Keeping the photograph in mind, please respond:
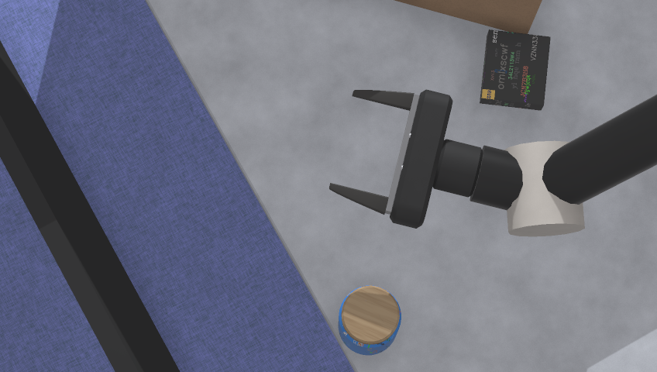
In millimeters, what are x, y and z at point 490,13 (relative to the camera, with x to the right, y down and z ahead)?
(180, -192, 1804)

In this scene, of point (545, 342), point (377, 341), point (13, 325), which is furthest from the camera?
point (13, 325)

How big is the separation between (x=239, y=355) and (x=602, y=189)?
3.342 ft

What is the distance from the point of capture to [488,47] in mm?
1817

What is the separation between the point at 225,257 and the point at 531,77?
84.6cm

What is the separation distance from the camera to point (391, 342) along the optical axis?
175.6cm

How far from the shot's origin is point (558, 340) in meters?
1.780

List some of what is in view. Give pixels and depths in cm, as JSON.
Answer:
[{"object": "box", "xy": [515, 70], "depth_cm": 181.2}]

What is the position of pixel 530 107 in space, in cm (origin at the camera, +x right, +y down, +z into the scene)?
(22.7, -8.9, 182.1)

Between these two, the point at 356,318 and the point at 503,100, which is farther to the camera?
the point at 503,100

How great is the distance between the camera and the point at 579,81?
1837 millimetres

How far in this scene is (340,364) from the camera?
2494mm

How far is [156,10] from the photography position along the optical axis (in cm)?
185.2

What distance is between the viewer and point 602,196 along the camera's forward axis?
5.942 ft

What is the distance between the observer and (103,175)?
8.367 ft

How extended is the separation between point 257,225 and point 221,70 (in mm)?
723

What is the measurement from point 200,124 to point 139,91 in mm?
111

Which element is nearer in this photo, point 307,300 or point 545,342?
point 545,342
